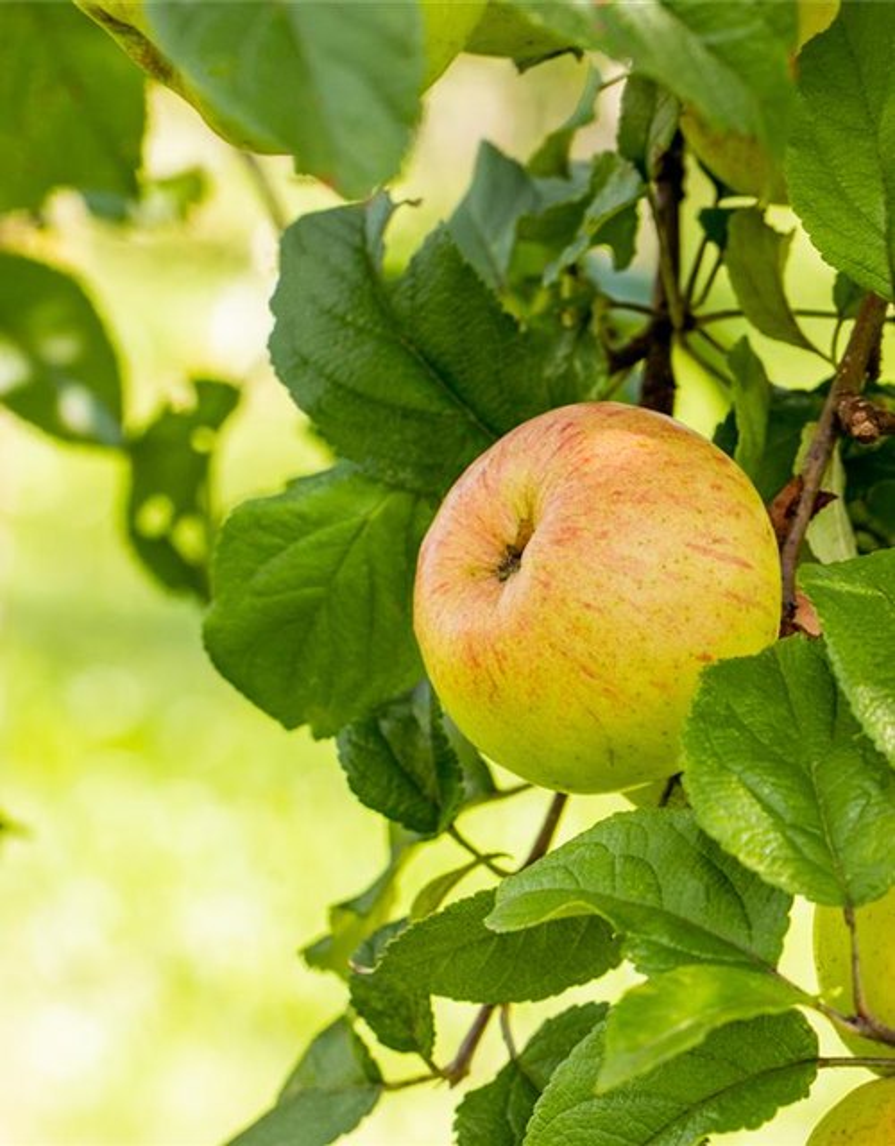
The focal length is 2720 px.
Operator: So is the brown branch located at 827,436 further from the camera than 48 inches, would you say? (Y/N)
Robot: N.
Operator: What's the camera's distance to the apple located at 593,591?
Robot: The depth is 18.6 inches.
Operator: How much extra distance from the camera does the dark green leaf located at 400,350 have compared with the spot at 622,880?
Robot: That's about 5.0 inches.
Operator: How far off is the spot at 312,577 from whoever took this picture?
Robot: Its depth is about 22.8 inches.
Operator: Who's closer to the camera, the spot at 596,933 or the spot at 340,478?
Robot: That would be the spot at 596,933.
